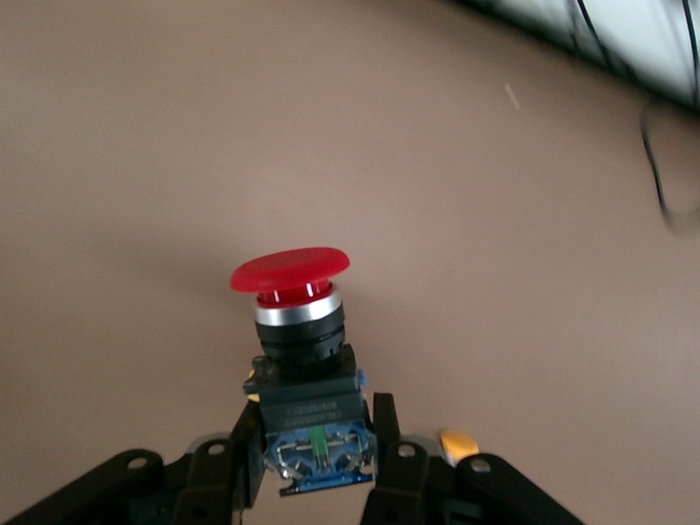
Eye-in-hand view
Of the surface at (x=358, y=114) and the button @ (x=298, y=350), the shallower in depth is the button @ (x=298, y=350).
